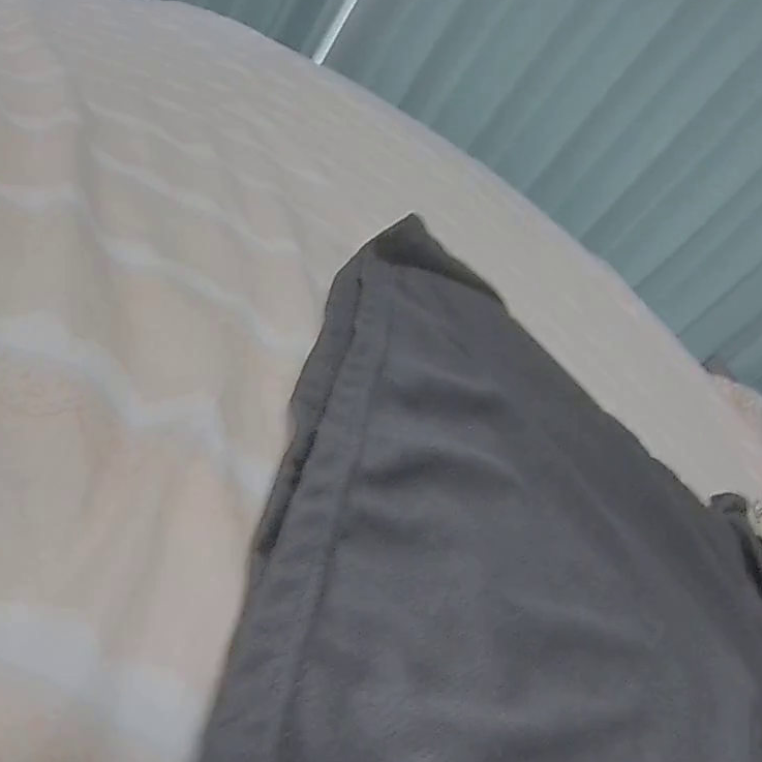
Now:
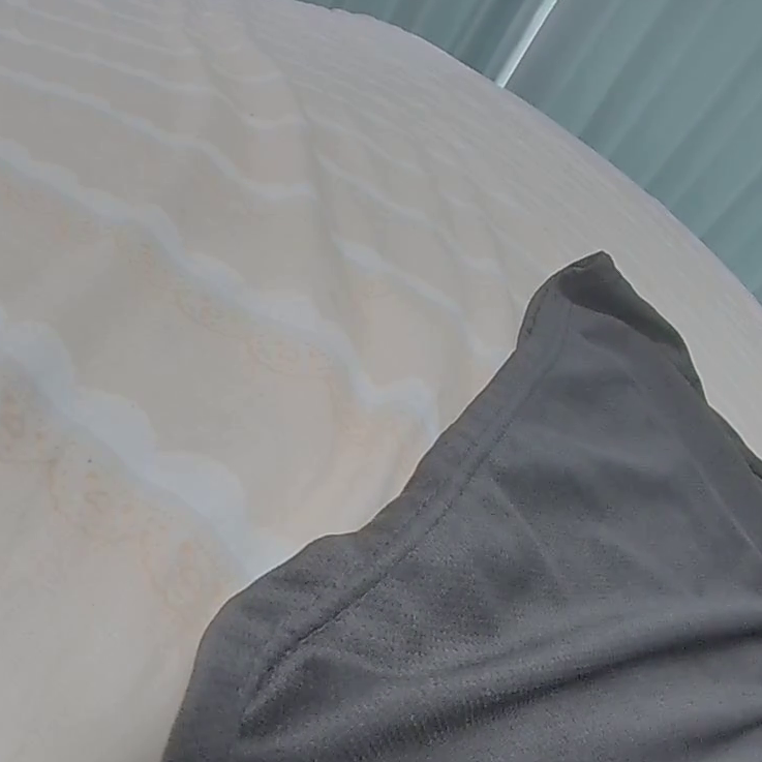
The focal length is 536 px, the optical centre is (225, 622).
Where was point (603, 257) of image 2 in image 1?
[413, 220]
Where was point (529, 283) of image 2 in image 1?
[333, 260]
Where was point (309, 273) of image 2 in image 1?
[67, 285]
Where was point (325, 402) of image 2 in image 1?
[78, 435]
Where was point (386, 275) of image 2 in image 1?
[159, 274]
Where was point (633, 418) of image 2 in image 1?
[446, 389]
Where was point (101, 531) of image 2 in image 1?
out of view
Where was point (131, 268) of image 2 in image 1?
out of view
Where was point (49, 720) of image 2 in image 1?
out of view
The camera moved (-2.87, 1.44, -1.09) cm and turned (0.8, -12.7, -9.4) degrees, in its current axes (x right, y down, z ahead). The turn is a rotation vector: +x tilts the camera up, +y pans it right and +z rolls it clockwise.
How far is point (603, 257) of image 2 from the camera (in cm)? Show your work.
In image 1: (413, 220)
Lens distortion: too large to triangulate
Estimated depth ≈ 21.7 cm
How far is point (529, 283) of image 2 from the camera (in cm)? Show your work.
In image 1: (333, 260)
Lens distortion: too large to triangulate
Estimated depth ≈ 23.7 cm
